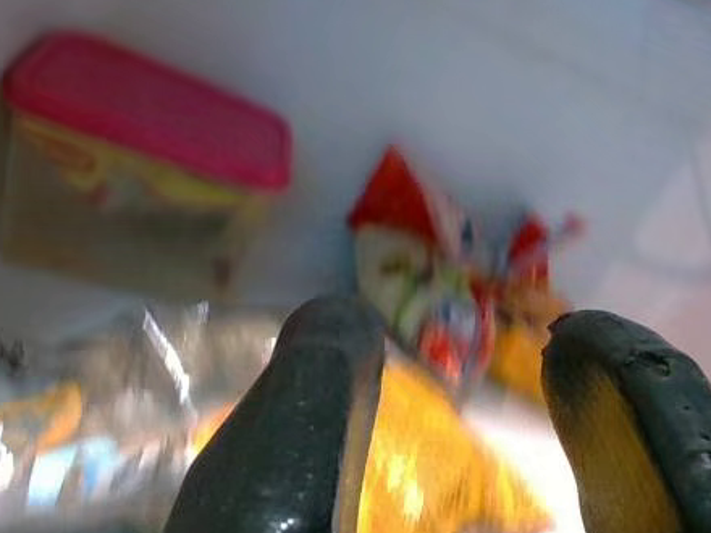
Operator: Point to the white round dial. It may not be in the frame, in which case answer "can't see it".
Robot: can't see it
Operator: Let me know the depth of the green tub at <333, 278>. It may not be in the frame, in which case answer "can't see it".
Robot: can't see it
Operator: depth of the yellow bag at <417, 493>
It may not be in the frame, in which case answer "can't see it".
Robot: About 15.6 cm.
